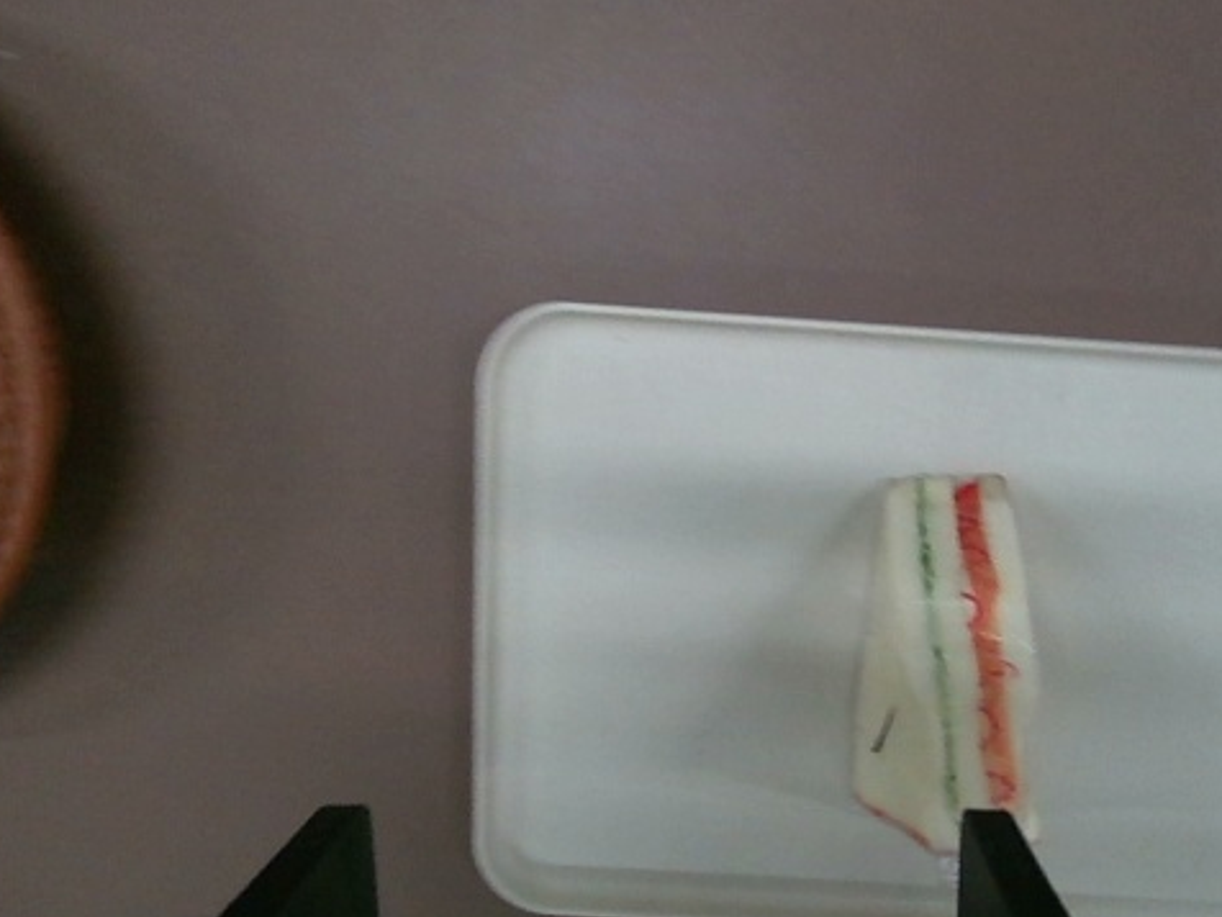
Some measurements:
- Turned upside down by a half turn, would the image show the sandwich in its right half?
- no
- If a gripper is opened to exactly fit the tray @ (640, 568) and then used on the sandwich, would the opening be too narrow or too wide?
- too wide
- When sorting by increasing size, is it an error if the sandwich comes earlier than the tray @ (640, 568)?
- no
